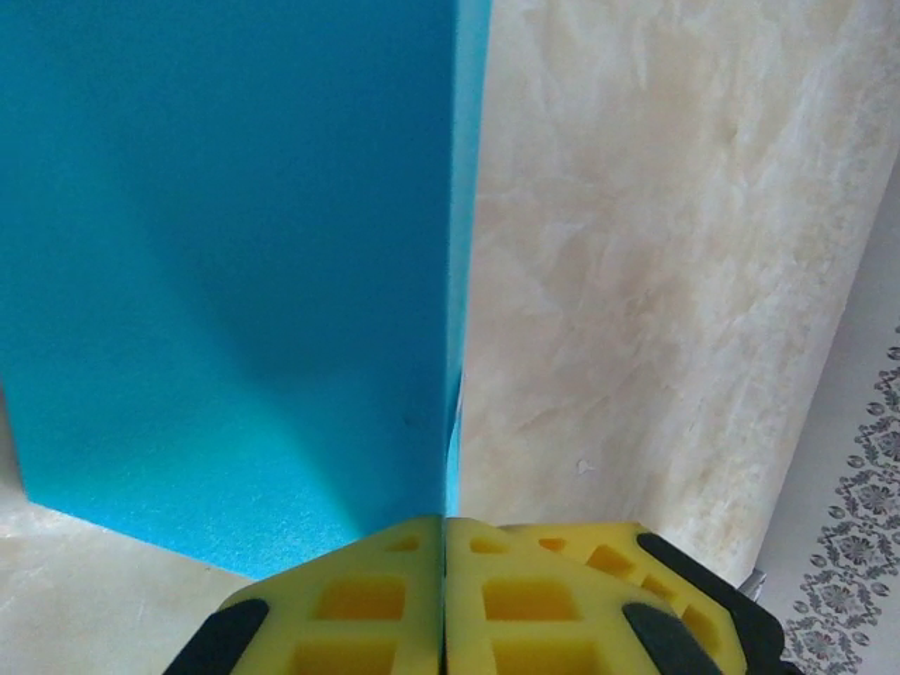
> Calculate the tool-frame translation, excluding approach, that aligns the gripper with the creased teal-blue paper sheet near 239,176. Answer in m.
0.034 to the left, 0.057 up
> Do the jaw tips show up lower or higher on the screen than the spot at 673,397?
lower
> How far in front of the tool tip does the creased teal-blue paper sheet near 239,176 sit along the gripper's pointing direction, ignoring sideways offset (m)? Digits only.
0.023
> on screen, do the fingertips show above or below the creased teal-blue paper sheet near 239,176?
below
